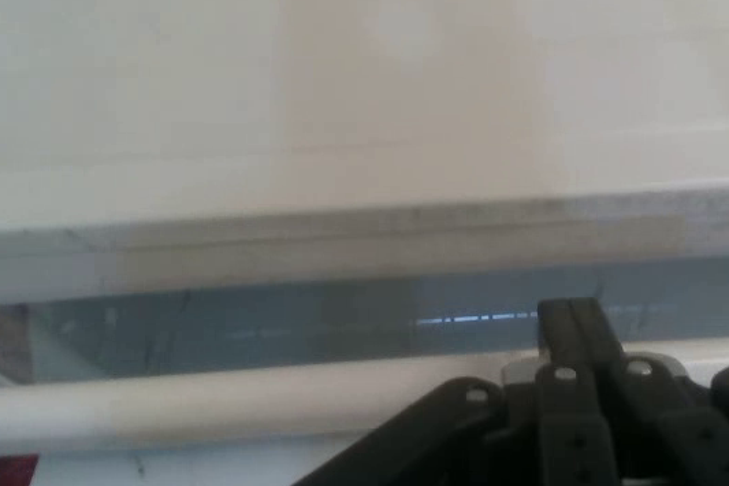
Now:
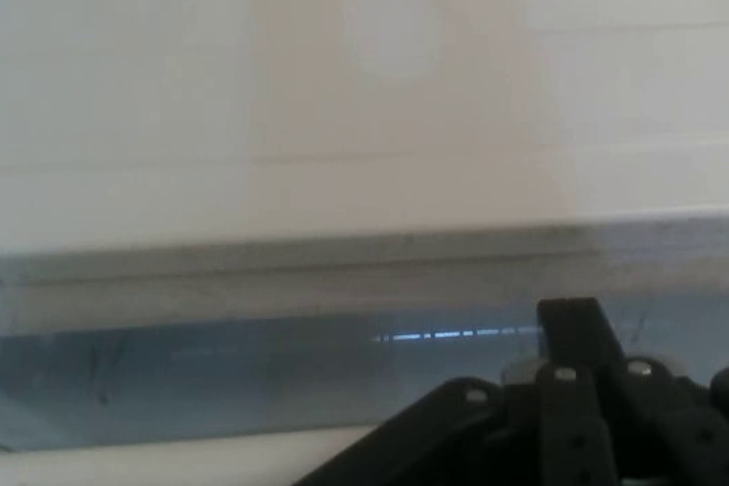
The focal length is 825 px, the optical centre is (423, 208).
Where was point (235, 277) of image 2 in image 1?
[280, 244]
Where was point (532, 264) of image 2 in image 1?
[526, 233]
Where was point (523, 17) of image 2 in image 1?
[518, 26]
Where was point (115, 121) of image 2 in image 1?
[183, 117]
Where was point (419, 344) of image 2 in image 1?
[445, 324]
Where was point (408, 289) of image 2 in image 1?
[423, 255]
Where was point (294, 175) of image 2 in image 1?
[327, 160]
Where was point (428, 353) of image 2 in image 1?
[453, 333]
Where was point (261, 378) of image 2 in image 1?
[302, 355]
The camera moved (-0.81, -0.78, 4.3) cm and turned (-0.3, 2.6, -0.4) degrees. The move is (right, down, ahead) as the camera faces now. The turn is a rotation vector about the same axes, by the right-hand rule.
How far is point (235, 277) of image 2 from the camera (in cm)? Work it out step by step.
In image 1: (280, 244)
Lens distortion: small
Without the rotation = (280, 244) rotated by (0.3, -2.6, 0.4) degrees = (241, 239)
Shift in y = 239 - 277 = -38 px
Pixels from centre = 239 - 208 = 31 px
Depth = (focal length × move down - pixels from centre × move ahead) / shift = (825 × (-0.78) - 31 × 4.3) / (-38) = (-643.5 - 133.3) / (-38) = -776.8 / (-38) = 20.4 cm
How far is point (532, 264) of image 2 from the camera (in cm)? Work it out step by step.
In image 1: (526, 233)
Lens distortion: small
Without the rotation = (526, 233) rotated by (0.3, -2.6, 0.4) degrees = (488, 229)
Shift in x = 488 - 532 = -44 px
Pixels from centre = 488 - 423 = 65 px
Depth = (focal length × move right - pixels from centre × move ahead) / shift = (825 × (-0.81) - 65 × 4.3) / (-44) = (-668.25 - 279.5) / (-44) = -947.75 / (-44) = 21.5 cm
